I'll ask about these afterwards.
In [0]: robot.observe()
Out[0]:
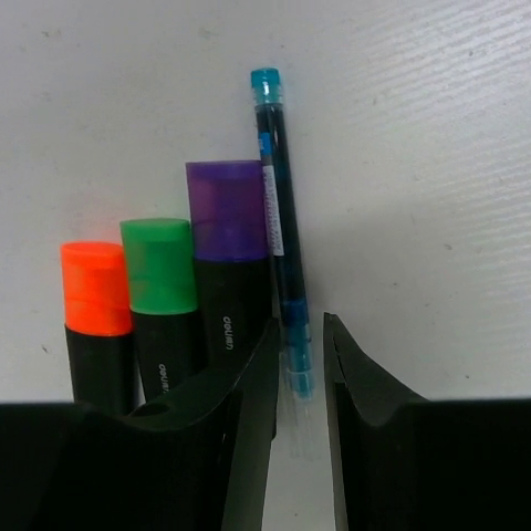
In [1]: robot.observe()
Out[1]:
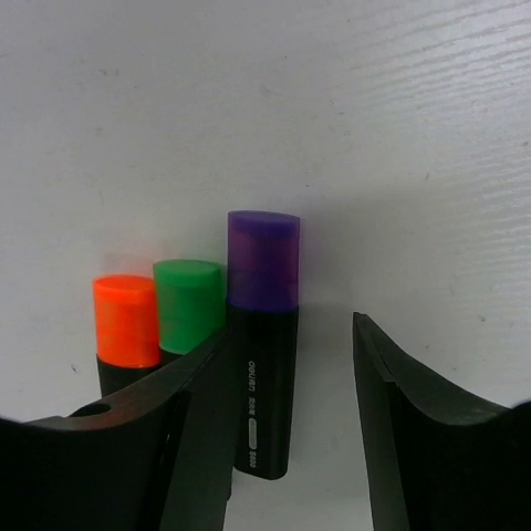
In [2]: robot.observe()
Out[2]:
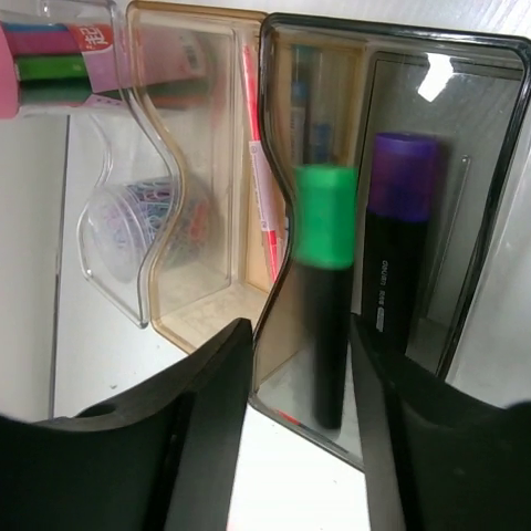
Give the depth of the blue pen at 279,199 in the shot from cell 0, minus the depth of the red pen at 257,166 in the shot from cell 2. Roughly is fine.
-9 cm

